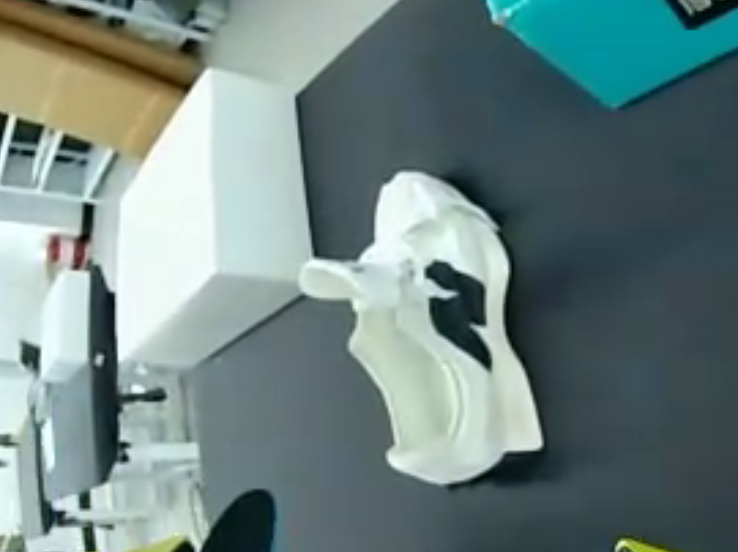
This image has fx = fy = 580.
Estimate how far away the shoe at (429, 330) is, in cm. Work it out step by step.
Real size ≈ 13.3 cm
Opposite edges: (361, 365), (503, 294)
Apparent size = √((503 - 361)² + (365 - 294)²) = 159 px
Depth = focal length × real size / apparent size = 580 × 13.3 / 159 = 48.5 cm
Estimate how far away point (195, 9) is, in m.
2.87
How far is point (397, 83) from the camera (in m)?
0.62
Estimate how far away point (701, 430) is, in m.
0.37
